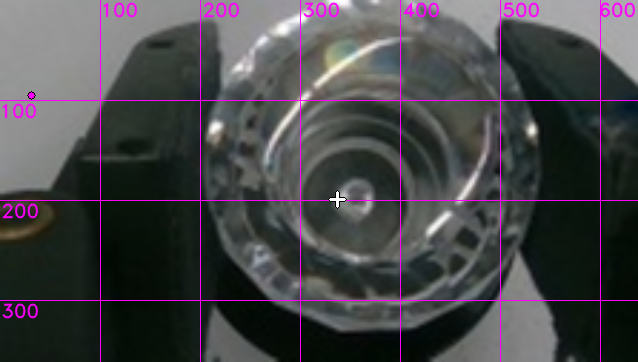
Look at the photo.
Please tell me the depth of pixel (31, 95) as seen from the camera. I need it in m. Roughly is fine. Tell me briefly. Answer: About 0.16 m from the camera.
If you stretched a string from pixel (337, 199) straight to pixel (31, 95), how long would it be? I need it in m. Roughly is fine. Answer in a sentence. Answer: My estimate is 0.09 m.
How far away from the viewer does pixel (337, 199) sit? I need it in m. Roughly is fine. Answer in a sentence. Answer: The depth is 0.09 m.
